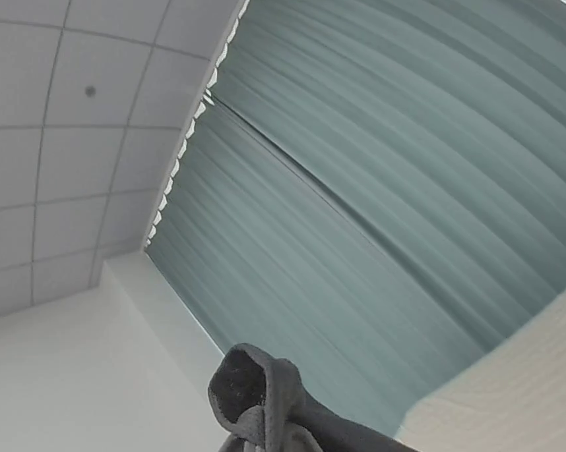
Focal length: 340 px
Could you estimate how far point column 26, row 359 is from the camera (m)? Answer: Somewhere near 2.242 m.
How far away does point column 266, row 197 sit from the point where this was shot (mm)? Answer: Depth: 2406 mm.
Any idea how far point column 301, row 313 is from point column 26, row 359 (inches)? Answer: About 90.6 in, straight-line.
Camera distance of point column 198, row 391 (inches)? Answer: Around 96.5 in.
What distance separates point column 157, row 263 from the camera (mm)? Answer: That's 3270 mm.
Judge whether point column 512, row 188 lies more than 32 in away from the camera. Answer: Yep
